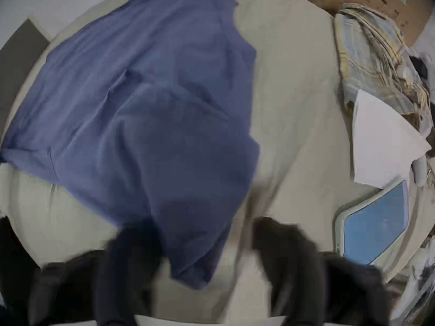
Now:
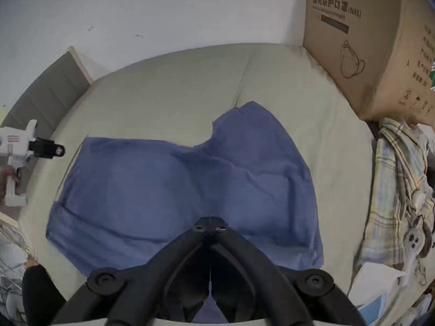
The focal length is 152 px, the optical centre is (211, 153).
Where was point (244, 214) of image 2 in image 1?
[154, 33]
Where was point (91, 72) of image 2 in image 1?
[50, 30]
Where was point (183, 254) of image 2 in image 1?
on the gripper
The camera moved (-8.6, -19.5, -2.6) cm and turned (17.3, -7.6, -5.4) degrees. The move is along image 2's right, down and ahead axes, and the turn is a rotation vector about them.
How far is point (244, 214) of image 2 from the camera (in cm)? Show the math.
Match in image 1: (154, 33)
Lens distortion: too large to triangulate
Estimated depth ≈ 21.4 cm
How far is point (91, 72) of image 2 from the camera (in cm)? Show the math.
Match in image 1: (50, 30)
Lens distortion: too large to triangulate
Estimated depth ≈ 84.9 cm
